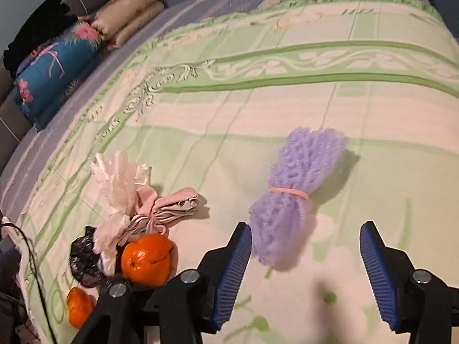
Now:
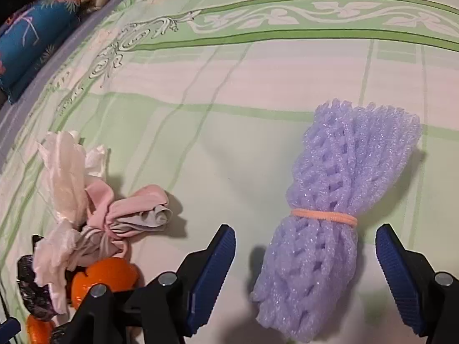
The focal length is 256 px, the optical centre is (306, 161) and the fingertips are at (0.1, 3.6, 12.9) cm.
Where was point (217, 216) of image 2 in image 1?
[229, 204]
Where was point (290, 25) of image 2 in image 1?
[281, 74]
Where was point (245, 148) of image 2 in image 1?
[249, 162]
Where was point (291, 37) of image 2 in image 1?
[281, 83]
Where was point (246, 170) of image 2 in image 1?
[248, 175]
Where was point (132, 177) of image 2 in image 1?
[169, 185]
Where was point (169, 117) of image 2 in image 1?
[195, 144]
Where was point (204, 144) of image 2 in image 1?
[221, 161]
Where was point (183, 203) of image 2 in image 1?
[207, 198]
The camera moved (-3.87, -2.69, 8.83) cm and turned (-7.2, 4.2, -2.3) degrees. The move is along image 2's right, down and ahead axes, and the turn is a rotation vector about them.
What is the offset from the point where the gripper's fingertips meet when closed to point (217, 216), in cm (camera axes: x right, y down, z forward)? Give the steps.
Same point in image 1: (229, 204)
Lens distortion: small
With the camera's turn undone = (229, 204) rotated by (7.2, -4.2, 2.3) degrees = (208, 169)
Parallax in y = 169 - 216 = -47 px
Pixels from centre = 169 - 161 = 8 px
Depth = (focal length × move down - pixels from centre × move ahead) / parallax = (256 × (-2.69) - 8 × 8.83) / (-47) = (-688.64 - 70.64) / (-47) = -759.28 / (-47) = 16.2 cm
Right of the camera ≈ -6.0 cm
Down from the camera ≈ 3.7 cm
Offset = (right, down, depth) - fingertips = (-6.0, 3.7, 16.2) - (0.1, 3.6, 12.9) = (-6.1, 0.1, 3.3) cm
Between the fingers? no
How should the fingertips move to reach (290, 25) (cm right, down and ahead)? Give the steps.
Same point in image 1: (281, 74)
Lens distortion: noticeable, but triangulation still works here
With the camera's turn undone = (281, 74) rotated by (7.2, -4.2, 2.3) degrees = (264, 34)
Parallax in x = 264 - 290 = -26 px
Pixels from centre = 264 - 306 = -42 px
Depth = (focal length × move right - pixels from centre × move ahead) / parallax = (256 × (-3.87) - (-42) × 8.83) / (-26) = (-990.72 - (-370.86)) / (-26) = -619.86 / (-26) = 23.8 cm
Right of the camera ≈ -1.7 cm
Down from the camera ≈ -14.0 cm
Offset = (right, down, depth) - fingertips = (-1.7, -14.0, 23.8) - (0.1, 3.6, 12.9) = (-1.8, -17.6, 10.9) cm
Between the fingers? no
